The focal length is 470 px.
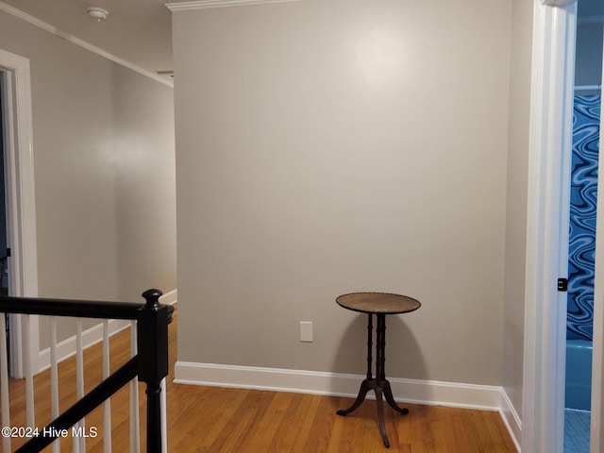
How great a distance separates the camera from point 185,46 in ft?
9.87

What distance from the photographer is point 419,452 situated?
7.52 feet

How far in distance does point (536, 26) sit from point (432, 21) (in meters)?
0.76

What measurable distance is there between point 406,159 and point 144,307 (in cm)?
190

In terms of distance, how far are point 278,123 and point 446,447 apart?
2.03 m

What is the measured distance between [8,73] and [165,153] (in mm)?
2114

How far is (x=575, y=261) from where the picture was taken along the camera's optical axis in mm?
3086

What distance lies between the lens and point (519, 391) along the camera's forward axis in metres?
2.32

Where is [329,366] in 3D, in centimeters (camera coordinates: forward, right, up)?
(295, 17, -88)

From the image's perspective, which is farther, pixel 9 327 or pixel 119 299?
pixel 119 299

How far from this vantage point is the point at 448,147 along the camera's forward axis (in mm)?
2721

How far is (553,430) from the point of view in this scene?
206 centimetres

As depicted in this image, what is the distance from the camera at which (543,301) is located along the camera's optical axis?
203 centimetres

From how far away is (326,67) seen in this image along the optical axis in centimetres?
283

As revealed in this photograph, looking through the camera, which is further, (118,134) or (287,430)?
(118,134)

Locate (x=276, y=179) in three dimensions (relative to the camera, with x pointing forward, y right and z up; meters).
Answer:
(2.95, -0.16, 0.29)

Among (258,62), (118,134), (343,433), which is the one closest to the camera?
(343,433)

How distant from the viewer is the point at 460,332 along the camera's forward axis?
9.12 feet

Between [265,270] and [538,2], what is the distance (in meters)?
2.02

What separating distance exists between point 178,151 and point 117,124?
1.46m

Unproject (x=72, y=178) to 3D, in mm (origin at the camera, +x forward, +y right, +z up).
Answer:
(3645, -1783, 370)

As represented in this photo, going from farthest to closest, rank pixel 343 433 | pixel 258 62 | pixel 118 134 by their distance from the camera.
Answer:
1. pixel 118 134
2. pixel 258 62
3. pixel 343 433

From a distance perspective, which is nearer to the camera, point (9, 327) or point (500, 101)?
point (500, 101)
